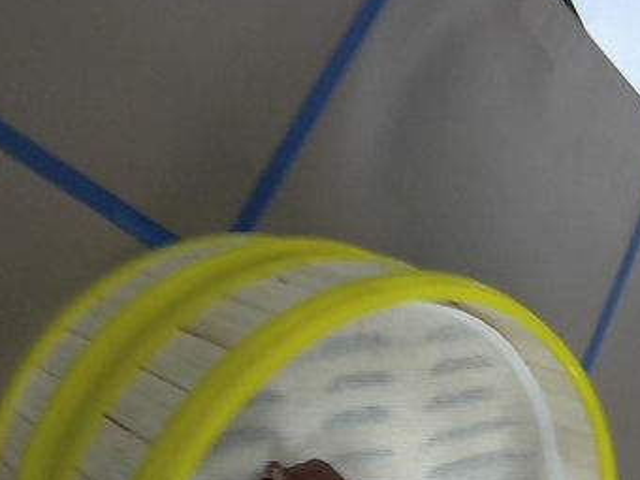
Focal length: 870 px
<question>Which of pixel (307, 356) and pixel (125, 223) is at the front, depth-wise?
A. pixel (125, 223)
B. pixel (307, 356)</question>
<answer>B</answer>
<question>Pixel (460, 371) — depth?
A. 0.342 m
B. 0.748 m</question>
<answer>A</answer>
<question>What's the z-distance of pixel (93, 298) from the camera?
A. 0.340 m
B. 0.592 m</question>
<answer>A</answer>
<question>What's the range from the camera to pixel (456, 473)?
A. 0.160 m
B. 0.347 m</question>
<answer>B</answer>
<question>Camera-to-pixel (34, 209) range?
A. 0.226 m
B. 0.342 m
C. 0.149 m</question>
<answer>B</answer>
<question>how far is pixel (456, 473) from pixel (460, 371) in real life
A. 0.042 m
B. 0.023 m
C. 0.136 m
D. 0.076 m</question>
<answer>A</answer>
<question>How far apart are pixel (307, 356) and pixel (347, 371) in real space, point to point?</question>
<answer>0.019 m</answer>
